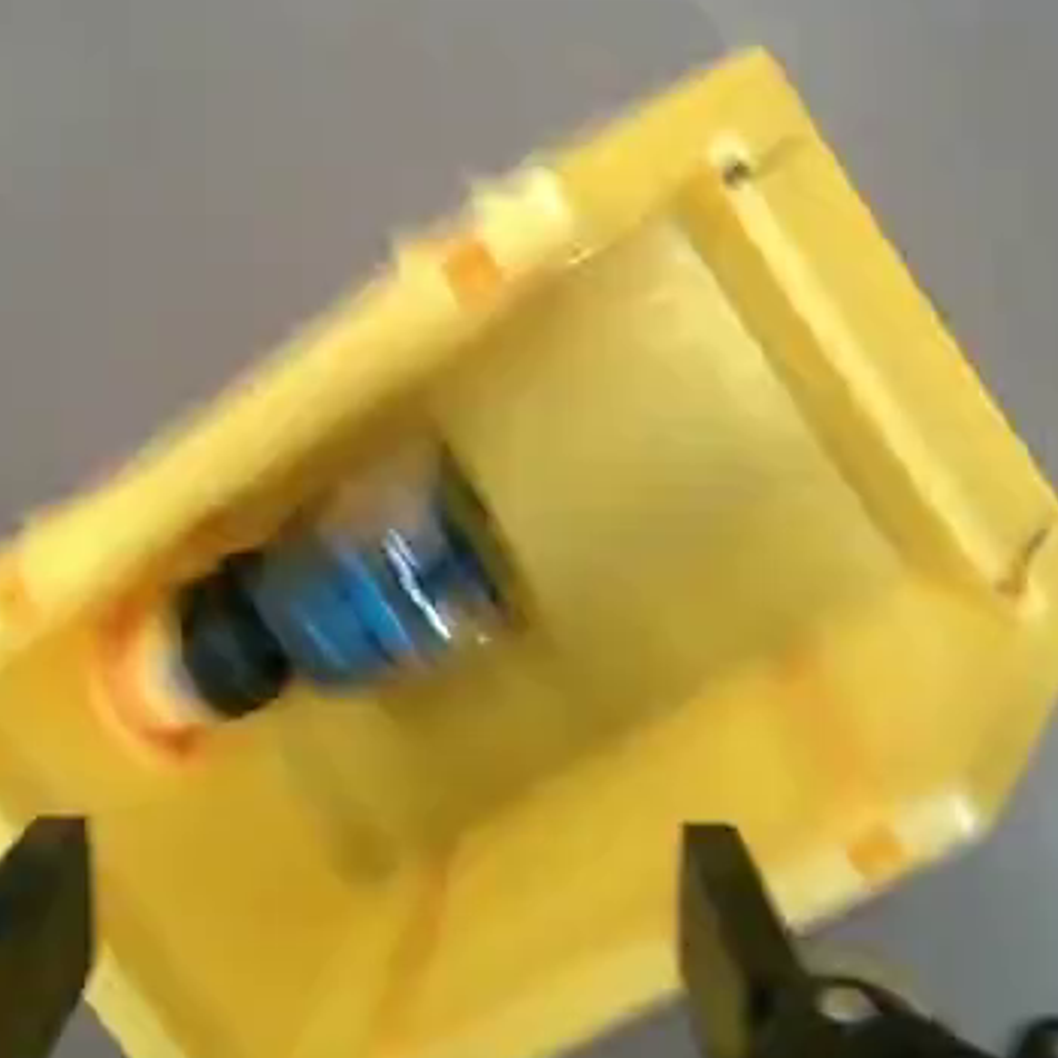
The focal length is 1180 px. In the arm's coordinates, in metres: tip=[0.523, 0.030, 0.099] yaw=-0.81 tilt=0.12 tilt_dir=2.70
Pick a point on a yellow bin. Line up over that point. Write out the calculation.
Yellow bin: pixel (814, 590)
Spot straight below the gripper: (466, 649)
Gap right in the image ≈ 0.068 m
Gap up in the image ≈ 0.015 m
Image right, in the arm's axes = (cos(yaw), sin(yaw)) = (cos(-0.81), sin(-0.81)) = (0.689, -0.724)
Image up, in the arm's axes = (-sin(yaw), cos(yaw)) = (0.724, 0.689)
Move = gap right × image right + gap up × image up = 0.068 × (0.689, -0.724) + 0.015 × (0.724, 0.689) = (0.058, -0.039) m
Target = tip + move = (0.523, 0.030) + (0.058, -0.039) = (0.581, -0.009) m
Distance to move = √(0.058² + (-0.039)²) = 0.070 m
Lined up to begin with (within 0.02 m)? 0.070 ≥ 0.02, so no
